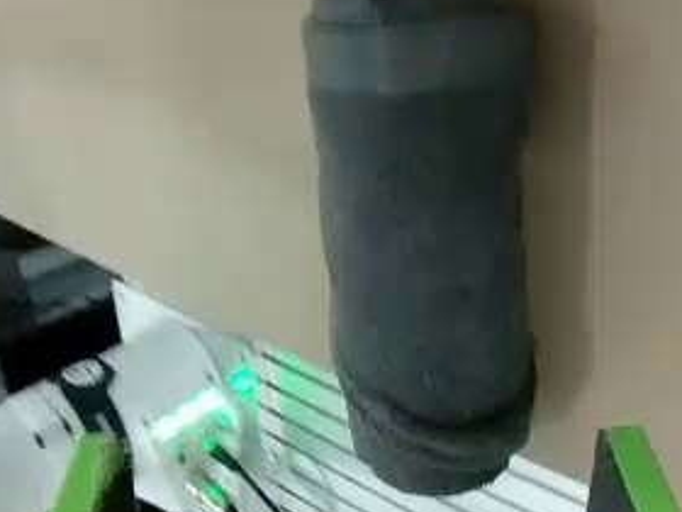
Let me know whether pixel (498, 106) is farther from the camera than 50 cm.
A: Yes
B: No
B: No
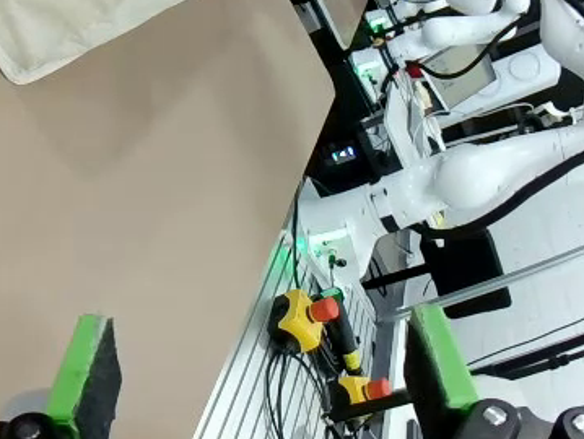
Let me know whether pixel (441, 31) is farther from the camera than 400 cm.
A: No
B: Yes
A: No
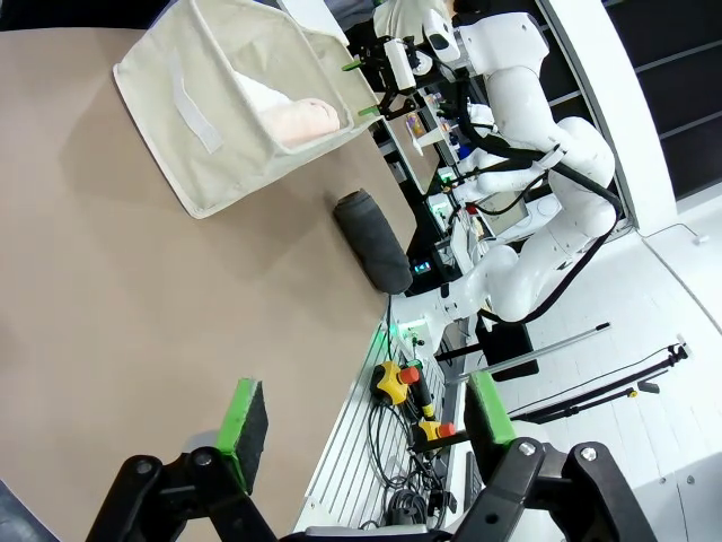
Let me know whether pixel (573, 85) is farther from the camera than 710 cm.
A: No
B: Yes
A: No
